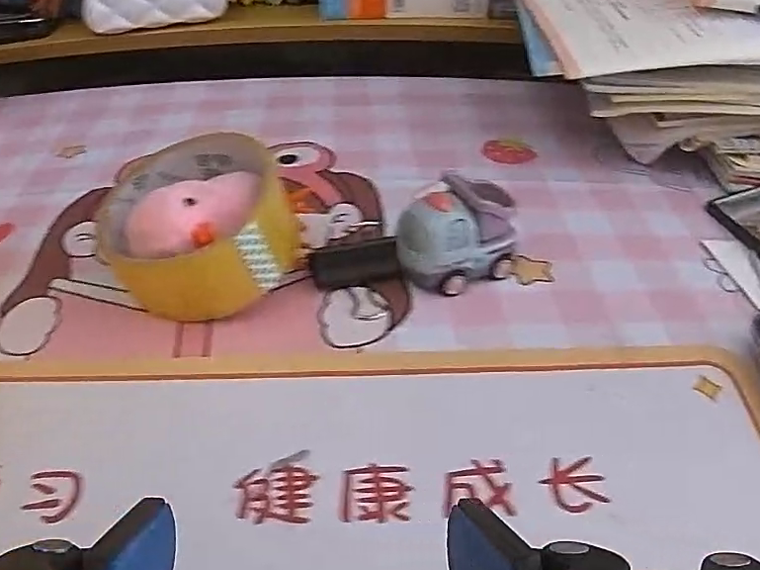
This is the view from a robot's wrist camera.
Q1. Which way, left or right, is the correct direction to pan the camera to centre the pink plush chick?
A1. left

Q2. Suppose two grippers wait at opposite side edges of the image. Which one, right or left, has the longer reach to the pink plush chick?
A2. right

